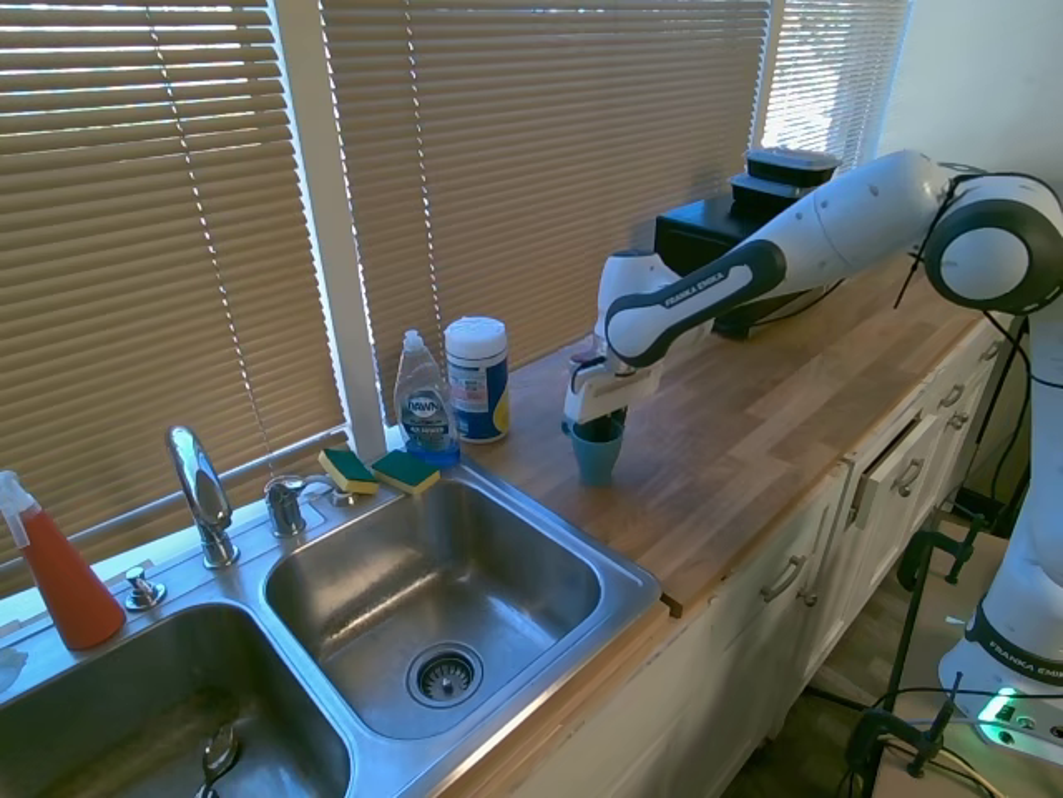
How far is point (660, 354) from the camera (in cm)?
87.4
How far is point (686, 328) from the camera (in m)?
0.837
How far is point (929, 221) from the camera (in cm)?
69.5
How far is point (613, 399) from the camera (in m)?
1.063
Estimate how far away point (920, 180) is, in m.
0.679
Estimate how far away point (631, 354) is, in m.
0.884
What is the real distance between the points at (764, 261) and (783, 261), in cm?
2.1
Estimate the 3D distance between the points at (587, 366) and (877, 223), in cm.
43.3
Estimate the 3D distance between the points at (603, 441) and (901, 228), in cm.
54.1
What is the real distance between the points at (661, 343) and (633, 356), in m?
0.043
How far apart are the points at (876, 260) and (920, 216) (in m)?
0.066
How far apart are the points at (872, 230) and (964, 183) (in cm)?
10.5
